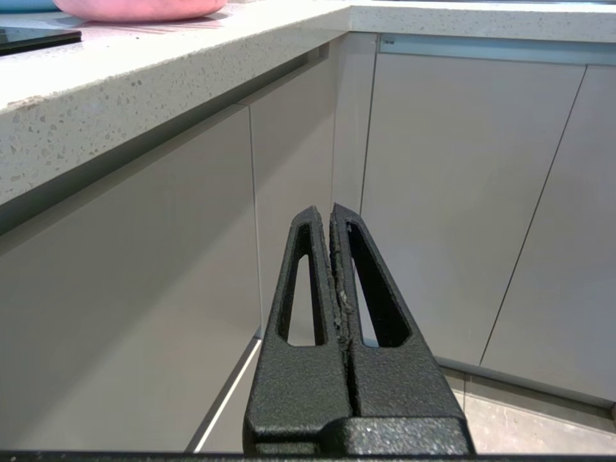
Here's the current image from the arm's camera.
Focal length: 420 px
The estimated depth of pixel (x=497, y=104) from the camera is 71 centimeters.
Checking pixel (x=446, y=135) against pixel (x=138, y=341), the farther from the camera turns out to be pixel (x=446, y=135).
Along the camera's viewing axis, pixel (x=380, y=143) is 81 centimeters out.
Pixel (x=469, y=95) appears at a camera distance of 72 centimeters.
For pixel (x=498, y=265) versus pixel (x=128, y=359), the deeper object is pixel (x=498, y=265).
